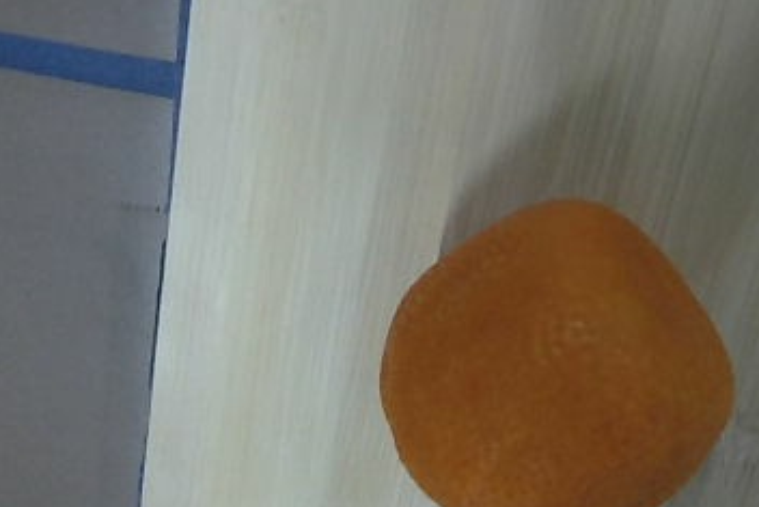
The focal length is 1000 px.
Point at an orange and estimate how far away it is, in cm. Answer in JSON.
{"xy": [559, 378], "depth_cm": 19.6}
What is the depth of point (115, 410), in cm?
30.1
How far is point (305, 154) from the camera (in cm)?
26.0
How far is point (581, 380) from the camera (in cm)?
19.6
